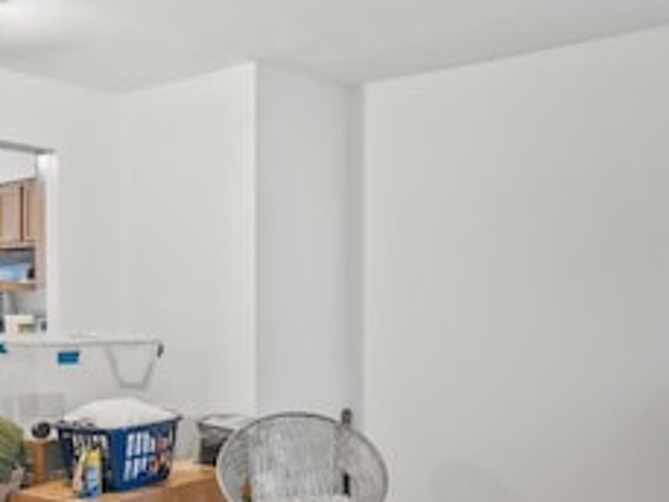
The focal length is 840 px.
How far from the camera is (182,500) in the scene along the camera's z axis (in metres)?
3.33

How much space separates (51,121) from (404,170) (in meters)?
1.87

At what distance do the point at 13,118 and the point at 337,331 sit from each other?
197cm

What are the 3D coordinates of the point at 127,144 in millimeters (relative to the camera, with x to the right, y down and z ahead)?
(-1161, -582, 4816)

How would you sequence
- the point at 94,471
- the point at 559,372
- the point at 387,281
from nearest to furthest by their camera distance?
the point at 94,471 → the point at 559,372 → the point at 387,281

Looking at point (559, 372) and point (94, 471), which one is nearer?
point (94, 471)

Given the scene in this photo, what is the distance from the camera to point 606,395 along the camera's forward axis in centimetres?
356

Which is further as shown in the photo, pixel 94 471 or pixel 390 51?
pixel 390 51

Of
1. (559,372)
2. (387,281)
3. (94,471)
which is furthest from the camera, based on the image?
(387,281)

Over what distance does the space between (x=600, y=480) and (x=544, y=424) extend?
0.35m

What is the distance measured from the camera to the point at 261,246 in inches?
162

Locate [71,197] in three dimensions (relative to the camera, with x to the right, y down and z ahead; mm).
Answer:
(-1406, -273, 4574)

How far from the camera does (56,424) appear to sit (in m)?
3.41

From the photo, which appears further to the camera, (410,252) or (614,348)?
(410,252)

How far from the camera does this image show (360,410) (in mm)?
4488

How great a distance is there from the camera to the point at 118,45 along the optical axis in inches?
154

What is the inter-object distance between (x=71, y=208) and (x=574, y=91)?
2.64 m

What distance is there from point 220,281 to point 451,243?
3.86ft

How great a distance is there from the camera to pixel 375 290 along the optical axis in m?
4.46

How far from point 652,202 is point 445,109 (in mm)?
1171

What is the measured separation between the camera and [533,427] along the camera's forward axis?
3.79m

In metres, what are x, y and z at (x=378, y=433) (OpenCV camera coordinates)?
(0.24, 0.98, 4.40)

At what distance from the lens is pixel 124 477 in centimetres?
324
